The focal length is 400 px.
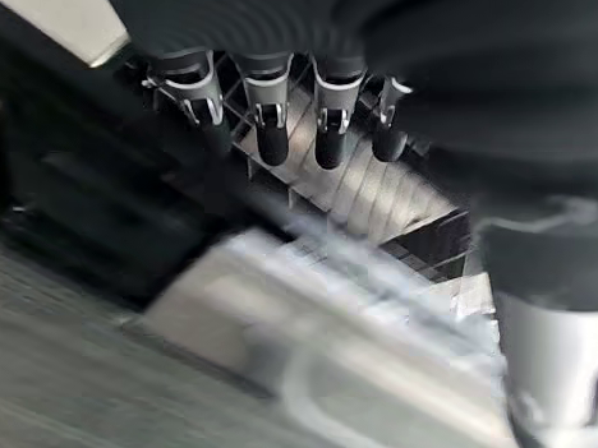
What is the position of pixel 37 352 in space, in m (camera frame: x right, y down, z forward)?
(-0.364, 0.182, 0.585)

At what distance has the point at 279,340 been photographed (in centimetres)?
17.0

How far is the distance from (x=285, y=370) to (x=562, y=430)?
116 millimetres

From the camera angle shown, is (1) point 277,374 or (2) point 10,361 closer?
(1) point 277,374

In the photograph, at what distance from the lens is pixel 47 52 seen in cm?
14.2

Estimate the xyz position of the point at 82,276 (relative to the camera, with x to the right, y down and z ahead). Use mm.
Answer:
(-127, 31, 245)

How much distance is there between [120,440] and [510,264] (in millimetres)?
677

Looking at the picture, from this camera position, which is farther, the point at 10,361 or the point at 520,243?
the point at 10,361

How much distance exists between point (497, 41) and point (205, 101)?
0.110 meters

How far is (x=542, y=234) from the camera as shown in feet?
0.193

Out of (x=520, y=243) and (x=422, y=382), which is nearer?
(x=520, y=243)

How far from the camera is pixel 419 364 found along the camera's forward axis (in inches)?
5.74

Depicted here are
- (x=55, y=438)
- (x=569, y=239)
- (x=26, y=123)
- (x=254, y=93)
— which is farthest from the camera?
(x=55, y=438)

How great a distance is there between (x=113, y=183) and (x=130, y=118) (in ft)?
0.135

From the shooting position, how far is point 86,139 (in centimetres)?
16.4

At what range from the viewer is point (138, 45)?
90 millimetres

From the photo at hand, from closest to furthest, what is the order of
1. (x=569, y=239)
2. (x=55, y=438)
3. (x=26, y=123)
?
(x=569, y=239) → (x=26, y=123) → (x=55, y=438)

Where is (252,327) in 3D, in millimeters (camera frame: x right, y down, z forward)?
(-20, 45, 172)

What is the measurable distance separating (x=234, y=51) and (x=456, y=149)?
2.05 inches

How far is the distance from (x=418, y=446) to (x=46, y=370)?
1.903 ft

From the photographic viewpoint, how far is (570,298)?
0.065m

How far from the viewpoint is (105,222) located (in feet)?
0.658

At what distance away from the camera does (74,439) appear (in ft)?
1.872
